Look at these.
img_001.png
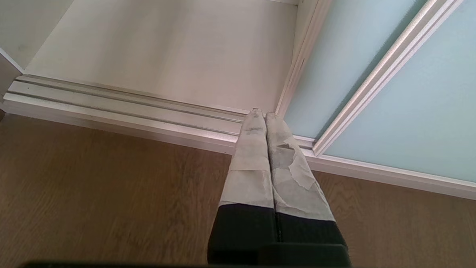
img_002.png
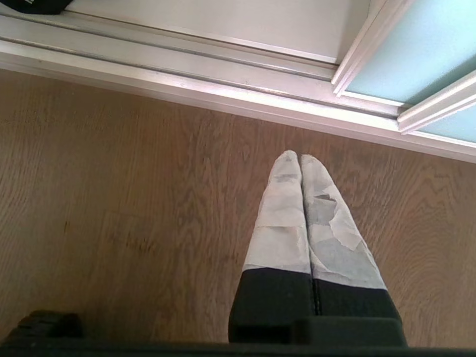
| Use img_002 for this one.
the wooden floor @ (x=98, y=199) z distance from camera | 57.4 centimetres. |
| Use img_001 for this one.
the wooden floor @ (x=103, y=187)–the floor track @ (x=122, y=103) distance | 21.8 centimetres. |
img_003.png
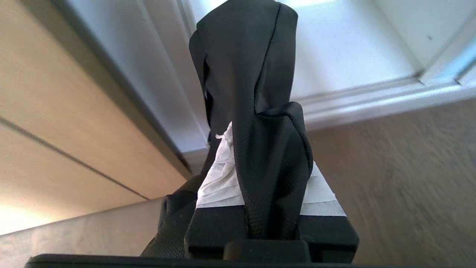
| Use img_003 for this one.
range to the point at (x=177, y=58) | 45.0 centimetres. |
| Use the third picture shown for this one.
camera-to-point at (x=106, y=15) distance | 33.5 centimetres. |
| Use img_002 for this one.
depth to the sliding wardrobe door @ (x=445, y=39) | 28.6 centimetres. |
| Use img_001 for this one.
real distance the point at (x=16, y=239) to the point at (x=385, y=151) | 85.3 centimetres. |
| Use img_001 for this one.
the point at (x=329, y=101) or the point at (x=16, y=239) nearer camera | The point at (x=329, y=101). |
